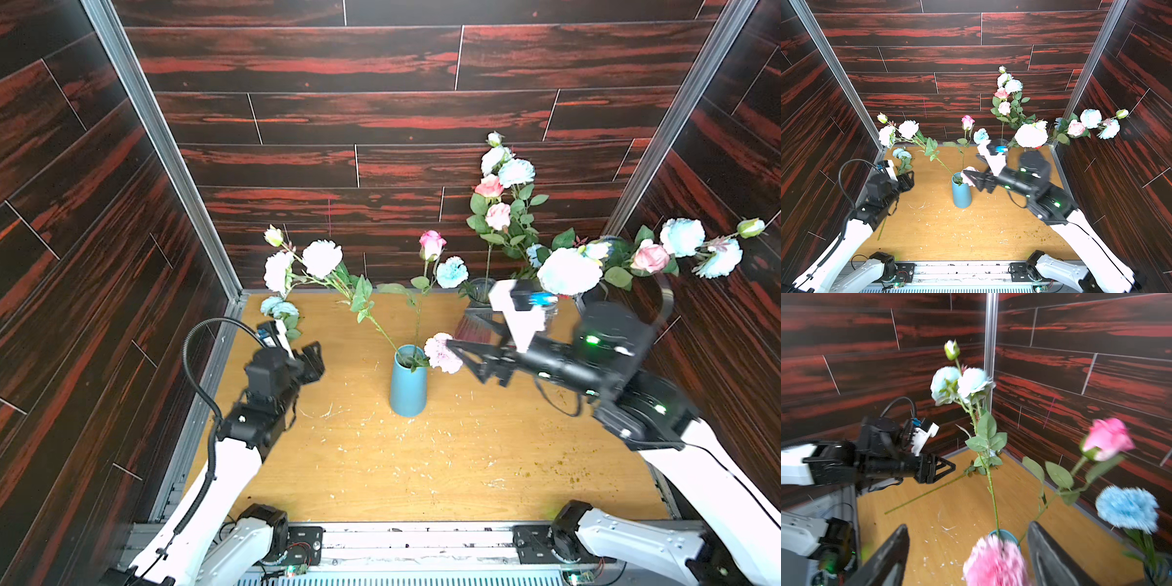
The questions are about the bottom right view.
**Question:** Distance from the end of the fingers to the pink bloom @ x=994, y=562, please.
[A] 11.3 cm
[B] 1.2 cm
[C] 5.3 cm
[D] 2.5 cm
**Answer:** [A] 11.3 cm

